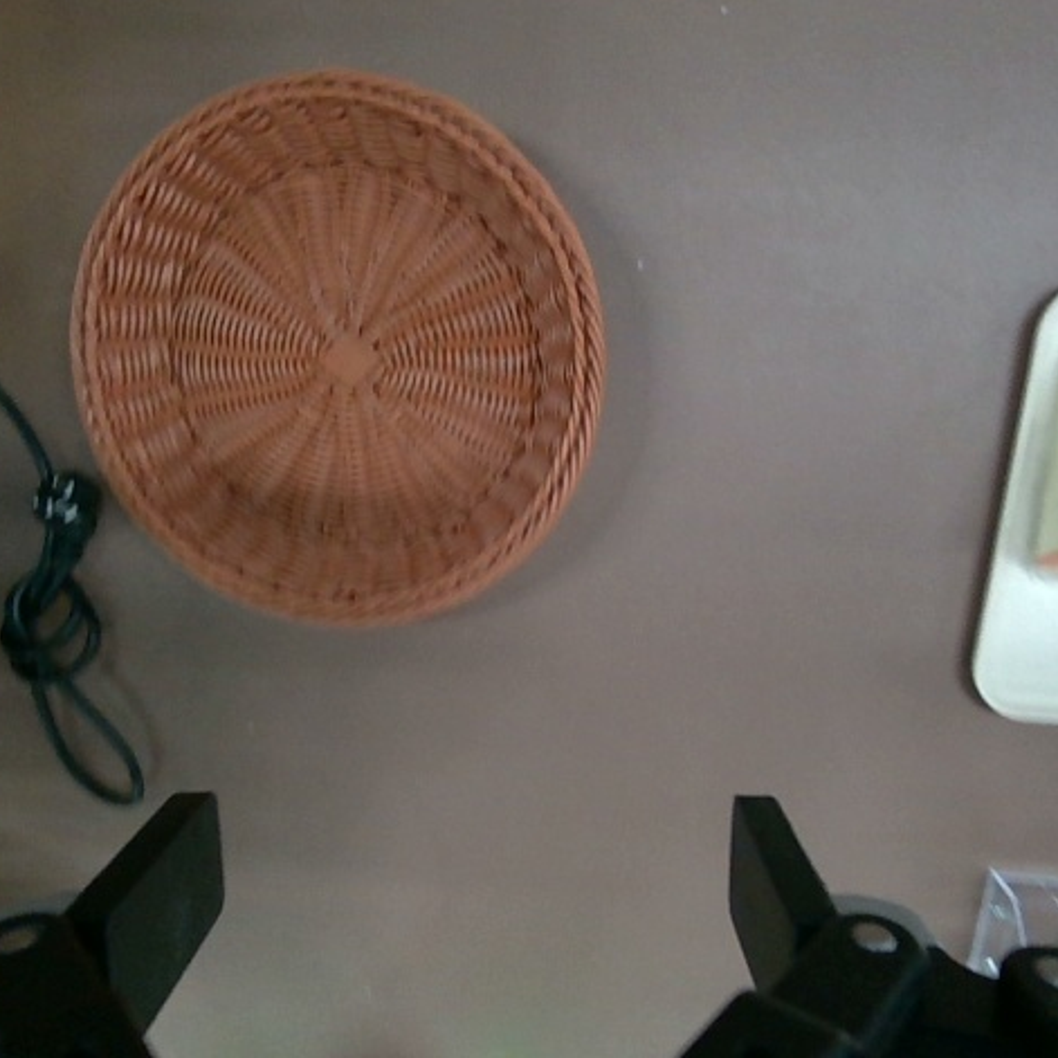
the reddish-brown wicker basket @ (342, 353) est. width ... 28.8cm
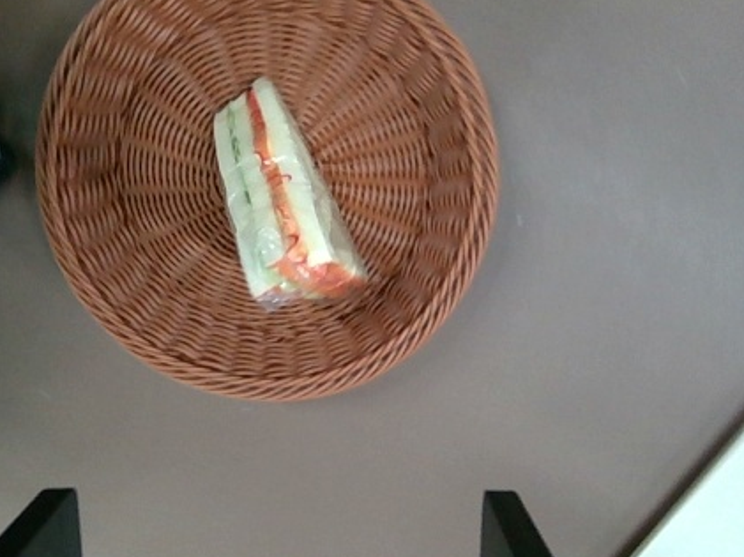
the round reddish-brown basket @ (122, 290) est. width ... 28.9cm
